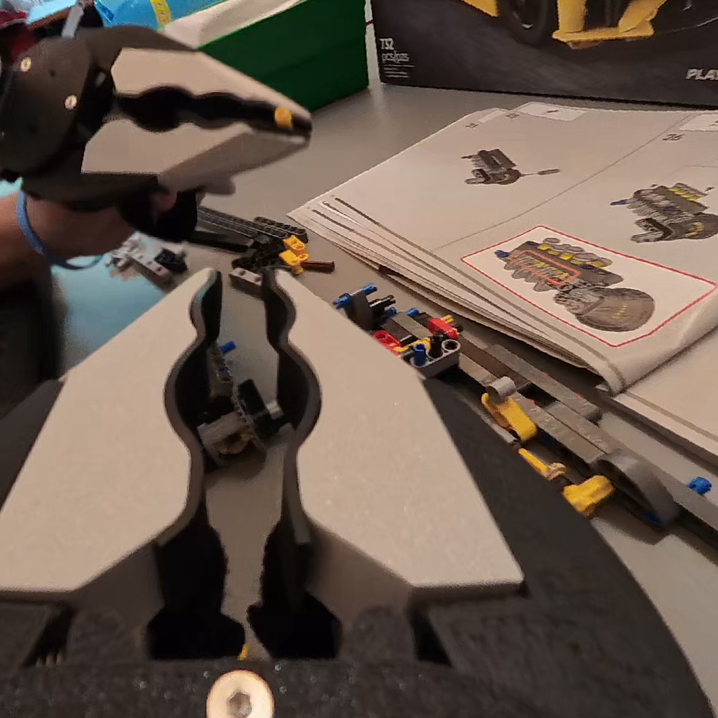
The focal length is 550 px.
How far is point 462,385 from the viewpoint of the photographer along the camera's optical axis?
10.23 inches

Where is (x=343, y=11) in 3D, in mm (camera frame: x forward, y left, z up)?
(510, 18, 331)

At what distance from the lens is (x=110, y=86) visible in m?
0.23

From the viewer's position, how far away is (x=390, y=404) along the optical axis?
9.3 centimetres

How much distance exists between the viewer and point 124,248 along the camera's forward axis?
40.8 centimetres

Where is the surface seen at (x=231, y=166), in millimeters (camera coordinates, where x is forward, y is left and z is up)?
(218, 54, 80)

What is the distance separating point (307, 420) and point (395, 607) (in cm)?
3.7

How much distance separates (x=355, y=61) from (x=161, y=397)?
556 mm

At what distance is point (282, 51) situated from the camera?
0.50 metres

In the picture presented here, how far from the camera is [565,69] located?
43.7cm

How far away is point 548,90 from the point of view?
0.46 metres

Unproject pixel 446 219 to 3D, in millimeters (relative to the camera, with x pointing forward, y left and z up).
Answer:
(351, -50, 87)

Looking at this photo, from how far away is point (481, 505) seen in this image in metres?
0.08

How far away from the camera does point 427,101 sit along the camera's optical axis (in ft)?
1.68
